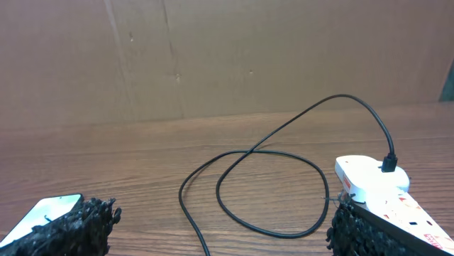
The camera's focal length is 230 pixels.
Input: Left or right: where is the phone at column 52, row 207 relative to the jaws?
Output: left
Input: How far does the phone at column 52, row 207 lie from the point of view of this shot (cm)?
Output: approximately 36.6cm
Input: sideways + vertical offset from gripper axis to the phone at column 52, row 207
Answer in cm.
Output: left 27.8cm; down 19.8cm
